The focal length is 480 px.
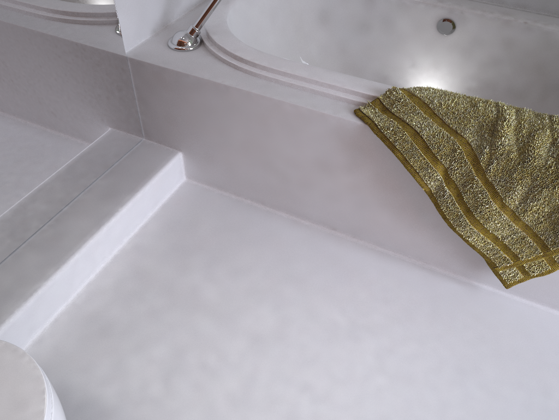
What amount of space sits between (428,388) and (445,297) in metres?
0.31

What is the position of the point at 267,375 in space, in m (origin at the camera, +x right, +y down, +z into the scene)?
(-0.03, 0.44, 1.28)

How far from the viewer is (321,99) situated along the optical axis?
140cm

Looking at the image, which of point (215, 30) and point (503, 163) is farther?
point (215, 30)

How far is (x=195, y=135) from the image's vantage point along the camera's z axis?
5.40 feet

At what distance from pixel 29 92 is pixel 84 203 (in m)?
0.40

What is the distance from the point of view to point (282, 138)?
1485mm

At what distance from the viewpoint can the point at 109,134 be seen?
1593mm

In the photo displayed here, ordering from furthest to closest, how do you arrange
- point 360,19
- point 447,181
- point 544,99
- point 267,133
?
point 360,19 > point 544,99 > point 267,133 > point 447,181

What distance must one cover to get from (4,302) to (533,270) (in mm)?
1427

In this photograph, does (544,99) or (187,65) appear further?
(544,99)

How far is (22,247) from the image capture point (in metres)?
1.40

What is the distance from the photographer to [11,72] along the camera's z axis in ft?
3.89

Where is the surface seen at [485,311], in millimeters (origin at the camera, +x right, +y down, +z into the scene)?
(611, 303, 1440)

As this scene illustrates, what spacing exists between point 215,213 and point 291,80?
0.54 meters

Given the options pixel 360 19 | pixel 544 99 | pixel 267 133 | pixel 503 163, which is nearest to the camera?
pixel 503 163

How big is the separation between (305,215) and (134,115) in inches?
27.0

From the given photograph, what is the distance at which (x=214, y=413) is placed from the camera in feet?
3.95

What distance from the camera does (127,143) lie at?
1.69m

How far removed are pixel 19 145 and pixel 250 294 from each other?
2.48 feet

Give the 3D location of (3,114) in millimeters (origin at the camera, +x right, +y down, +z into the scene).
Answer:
(-686, -236, 1201)

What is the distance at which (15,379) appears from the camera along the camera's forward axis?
80cm

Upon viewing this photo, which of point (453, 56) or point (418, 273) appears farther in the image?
point (453, 56)
